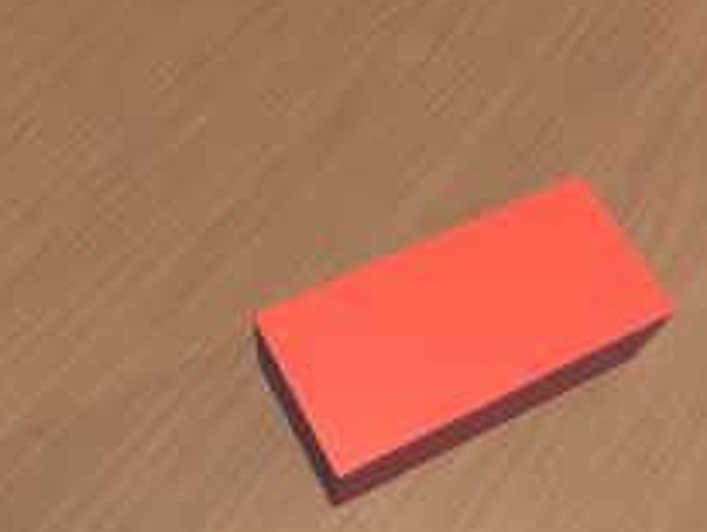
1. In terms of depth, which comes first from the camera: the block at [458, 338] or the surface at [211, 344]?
The block at [458, 338]
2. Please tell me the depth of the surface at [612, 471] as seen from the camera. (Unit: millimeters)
184 mm
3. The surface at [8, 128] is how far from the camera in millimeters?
224 mm
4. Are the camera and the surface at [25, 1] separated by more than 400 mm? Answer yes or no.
No
